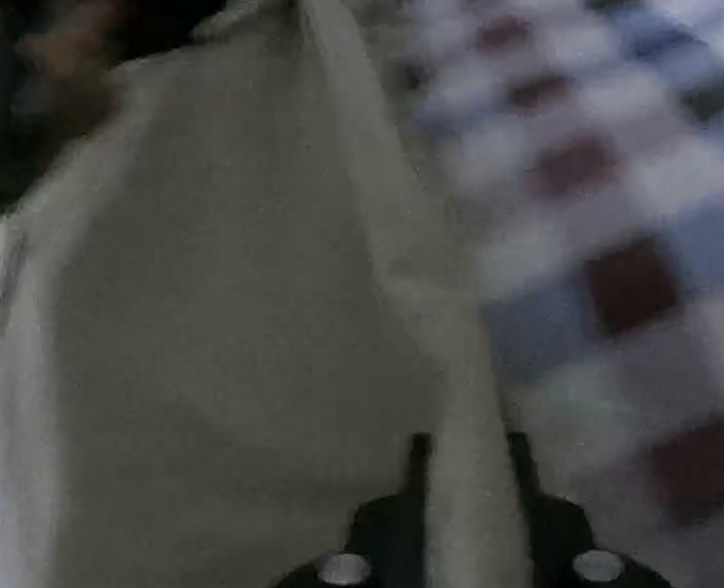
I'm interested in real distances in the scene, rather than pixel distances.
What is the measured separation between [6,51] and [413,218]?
0.486ft

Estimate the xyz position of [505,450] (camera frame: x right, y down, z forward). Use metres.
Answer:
(0.026, 0.029, 0.107)

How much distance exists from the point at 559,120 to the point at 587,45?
46 millimetres

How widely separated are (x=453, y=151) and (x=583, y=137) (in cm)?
4.8

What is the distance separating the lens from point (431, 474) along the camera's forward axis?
104 millimetres

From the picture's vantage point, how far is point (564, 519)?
0.295 ft

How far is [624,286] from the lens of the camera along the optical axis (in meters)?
0.14

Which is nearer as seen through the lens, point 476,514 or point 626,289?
point 476,514

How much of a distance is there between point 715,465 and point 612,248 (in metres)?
0.06

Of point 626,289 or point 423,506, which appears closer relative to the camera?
point 423,506

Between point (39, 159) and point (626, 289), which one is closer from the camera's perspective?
point (626, 289)

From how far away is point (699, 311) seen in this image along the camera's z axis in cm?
12.1

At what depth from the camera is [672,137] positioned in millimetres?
149

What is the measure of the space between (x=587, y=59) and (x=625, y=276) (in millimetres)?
101

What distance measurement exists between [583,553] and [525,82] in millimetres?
174

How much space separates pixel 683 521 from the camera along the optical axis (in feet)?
0.34

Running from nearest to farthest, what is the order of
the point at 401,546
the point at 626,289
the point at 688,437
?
the point at 401,546 < the point at 688,437 < the point at 626,289

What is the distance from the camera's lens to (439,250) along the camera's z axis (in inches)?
6.04

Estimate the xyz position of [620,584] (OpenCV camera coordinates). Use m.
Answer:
(0.034, 0.041, 0.070)

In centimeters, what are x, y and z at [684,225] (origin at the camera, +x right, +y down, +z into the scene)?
(8.0, -1.7, 13.2)

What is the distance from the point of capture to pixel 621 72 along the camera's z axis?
17.8 cm

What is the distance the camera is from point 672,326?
0.12 metres

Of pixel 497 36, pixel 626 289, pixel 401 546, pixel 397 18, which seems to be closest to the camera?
pixel 401 546
